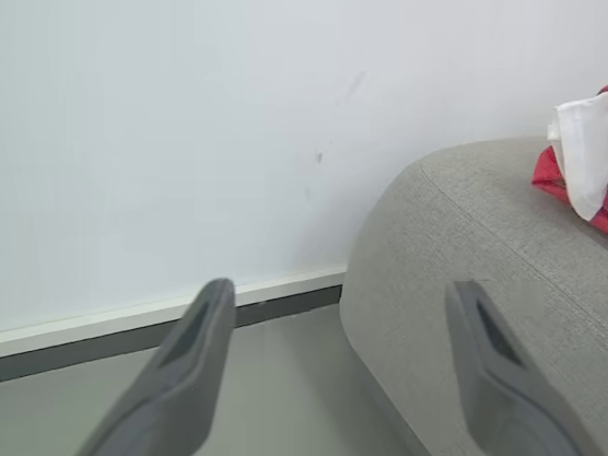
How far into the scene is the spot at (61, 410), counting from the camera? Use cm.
about 58.3 cm

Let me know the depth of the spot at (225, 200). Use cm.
about 61.9 cm

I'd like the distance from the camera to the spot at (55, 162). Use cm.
about 51.0 cm

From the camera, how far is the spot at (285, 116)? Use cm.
about 59.7 cm

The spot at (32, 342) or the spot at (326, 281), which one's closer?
the spot at (32, 342)

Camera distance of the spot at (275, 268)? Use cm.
about 71.4 cm

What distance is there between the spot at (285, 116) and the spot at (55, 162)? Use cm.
about 23.6 cm

